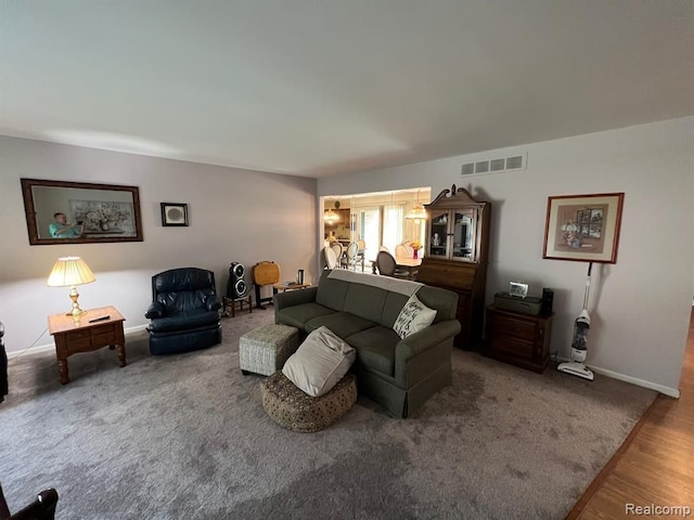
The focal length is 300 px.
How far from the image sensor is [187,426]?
89.9 inches

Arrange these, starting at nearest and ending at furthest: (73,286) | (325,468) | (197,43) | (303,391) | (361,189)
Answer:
(197,43), (325,468), (303,391), (73,286), (361,189)

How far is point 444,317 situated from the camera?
9.21 feet

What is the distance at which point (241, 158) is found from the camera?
169 inches

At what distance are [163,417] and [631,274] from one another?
4403 millimetres

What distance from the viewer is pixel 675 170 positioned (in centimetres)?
264

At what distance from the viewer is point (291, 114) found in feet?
8.23

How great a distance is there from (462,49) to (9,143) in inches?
183

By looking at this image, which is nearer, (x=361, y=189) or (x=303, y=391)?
(x=303, y=391)

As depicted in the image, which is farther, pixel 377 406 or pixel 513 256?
pixel 513 256

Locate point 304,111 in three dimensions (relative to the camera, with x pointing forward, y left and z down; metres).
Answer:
(2.43, 0.35, -1.22)

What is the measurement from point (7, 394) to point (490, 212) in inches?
207

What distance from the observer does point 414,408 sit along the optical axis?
2451 mm

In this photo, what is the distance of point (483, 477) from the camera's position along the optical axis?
1.84 metres

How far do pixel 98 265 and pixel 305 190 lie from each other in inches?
138

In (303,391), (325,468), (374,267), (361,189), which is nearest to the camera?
(325,468)

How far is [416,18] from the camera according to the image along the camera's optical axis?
1.33 m

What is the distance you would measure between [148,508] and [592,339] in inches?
159

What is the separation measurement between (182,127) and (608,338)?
477cm

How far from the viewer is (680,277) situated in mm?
2666

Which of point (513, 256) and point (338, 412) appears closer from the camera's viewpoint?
point (338, 412)

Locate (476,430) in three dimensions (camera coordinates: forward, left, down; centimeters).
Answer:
(224, -97, 128)

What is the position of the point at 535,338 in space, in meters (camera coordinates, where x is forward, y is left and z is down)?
(3.14, -1.98, 0.83)
